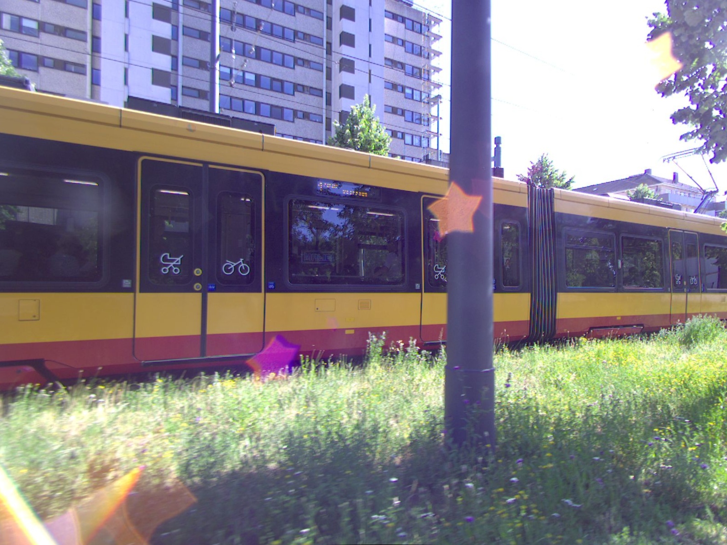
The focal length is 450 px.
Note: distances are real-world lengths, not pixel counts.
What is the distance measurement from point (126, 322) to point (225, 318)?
1103 mm

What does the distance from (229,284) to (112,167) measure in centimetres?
184

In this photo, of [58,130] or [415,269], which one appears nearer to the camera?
[58,130]

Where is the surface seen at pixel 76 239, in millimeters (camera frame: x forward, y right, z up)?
(5559, -3436, 386)

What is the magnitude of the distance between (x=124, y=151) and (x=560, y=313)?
8085 mm

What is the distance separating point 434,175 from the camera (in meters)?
7.57

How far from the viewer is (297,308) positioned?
631 centimetres

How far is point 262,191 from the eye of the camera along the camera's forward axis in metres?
6.16

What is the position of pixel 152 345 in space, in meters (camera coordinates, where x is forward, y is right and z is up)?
(5.49, -2.52, -0.84)

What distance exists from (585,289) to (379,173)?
546 cm

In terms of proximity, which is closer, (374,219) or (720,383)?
(720,383)

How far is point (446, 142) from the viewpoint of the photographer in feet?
10.1

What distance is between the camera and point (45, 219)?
5037 millimetres

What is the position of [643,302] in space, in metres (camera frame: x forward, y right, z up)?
(10.54, 6.79, -0.70)

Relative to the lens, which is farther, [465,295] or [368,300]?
[368,300]

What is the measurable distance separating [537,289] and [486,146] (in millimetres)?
6202

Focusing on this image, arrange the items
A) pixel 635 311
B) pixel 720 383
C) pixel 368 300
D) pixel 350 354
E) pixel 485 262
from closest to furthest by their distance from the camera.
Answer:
1. pixel 485 262
2. pixel 720 383
3. pixel 368 300
4. pixel 350 354
5. pixel 635 311

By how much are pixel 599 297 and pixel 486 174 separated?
7912 mm

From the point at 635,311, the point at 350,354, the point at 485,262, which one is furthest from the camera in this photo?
the point at 635,311

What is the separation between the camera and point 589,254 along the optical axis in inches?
373

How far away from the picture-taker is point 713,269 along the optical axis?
12.6m

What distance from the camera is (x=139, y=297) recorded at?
212 inches

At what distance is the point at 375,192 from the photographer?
6.93m
